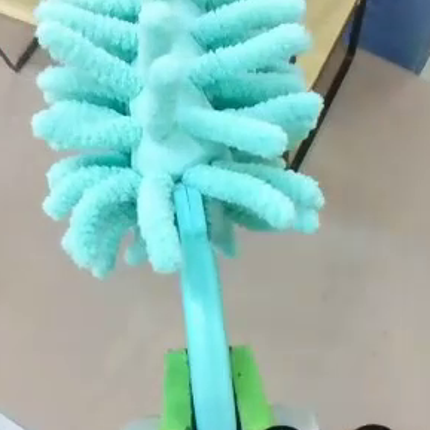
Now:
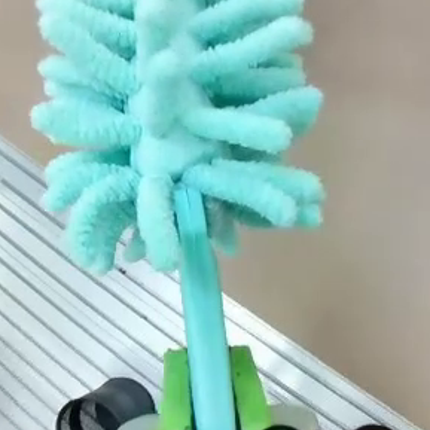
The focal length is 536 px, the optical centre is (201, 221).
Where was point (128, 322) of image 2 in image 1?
out of view
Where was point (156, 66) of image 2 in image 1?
moved
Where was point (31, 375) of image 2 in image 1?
out of view
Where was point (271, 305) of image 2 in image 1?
out of view
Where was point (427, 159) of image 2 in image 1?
[285, 383]
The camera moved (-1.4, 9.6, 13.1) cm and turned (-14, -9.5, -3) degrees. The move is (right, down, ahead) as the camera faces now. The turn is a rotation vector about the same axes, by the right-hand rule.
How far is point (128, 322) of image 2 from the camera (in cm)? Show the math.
Match in image 1: out of view, so can't triangulate
Estimated depth: about 64.0 cm
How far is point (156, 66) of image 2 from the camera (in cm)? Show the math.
Match in image 1: it moved, so can't triangulate
Estimated depth: about 14.1 cm
